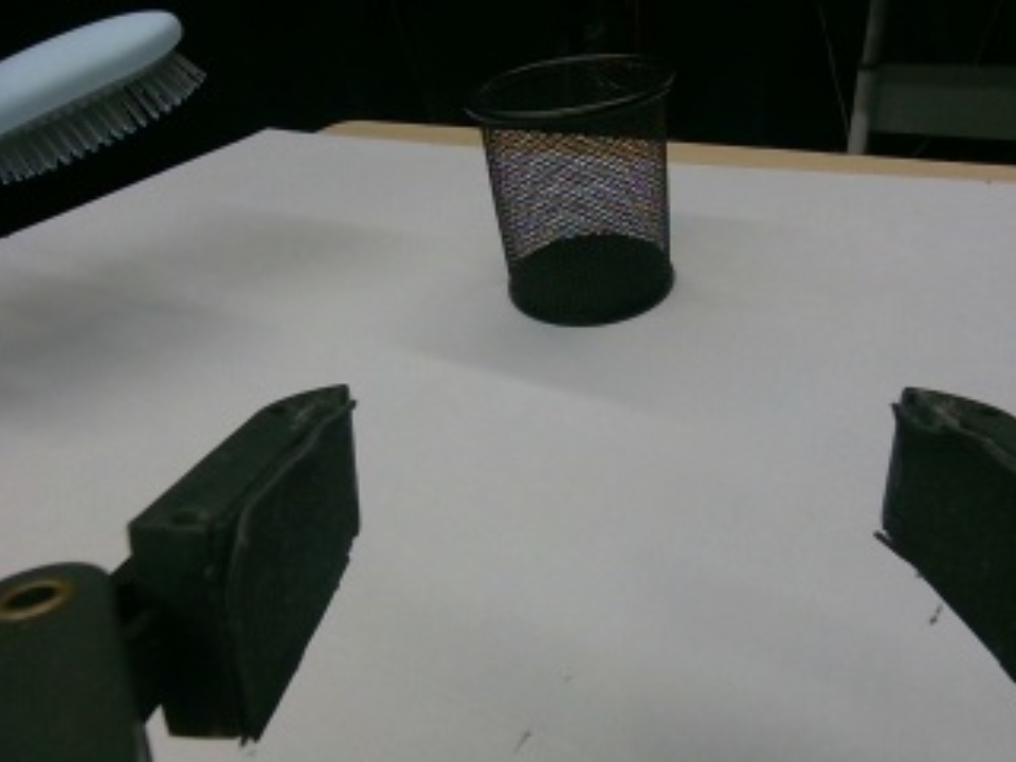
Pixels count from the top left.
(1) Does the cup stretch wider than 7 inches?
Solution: nope
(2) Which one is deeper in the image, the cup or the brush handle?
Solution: Seen from the camera, of the brush handle and the cup the further one is the brush handle.
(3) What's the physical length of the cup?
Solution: A ruler laid along the cup would read about 5.0 inches.
